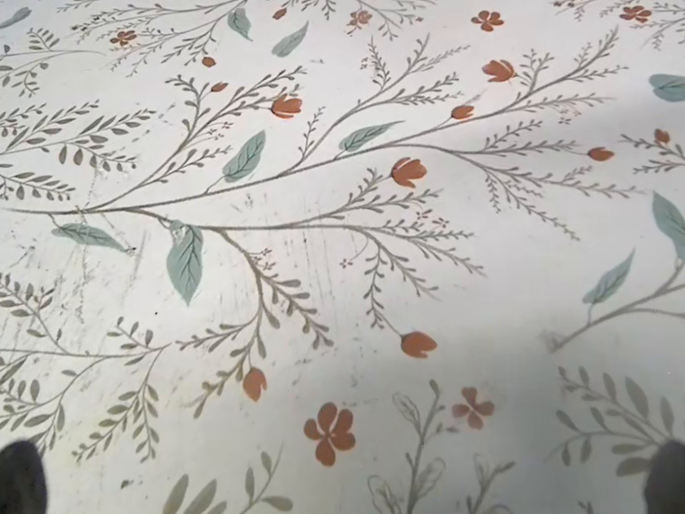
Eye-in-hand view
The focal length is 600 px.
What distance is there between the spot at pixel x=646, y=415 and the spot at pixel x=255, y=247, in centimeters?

15 cm

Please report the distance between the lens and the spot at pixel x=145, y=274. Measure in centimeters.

25 cm

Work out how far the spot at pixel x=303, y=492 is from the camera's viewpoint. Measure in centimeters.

20 cm

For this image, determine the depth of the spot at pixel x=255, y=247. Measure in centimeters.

25 cm

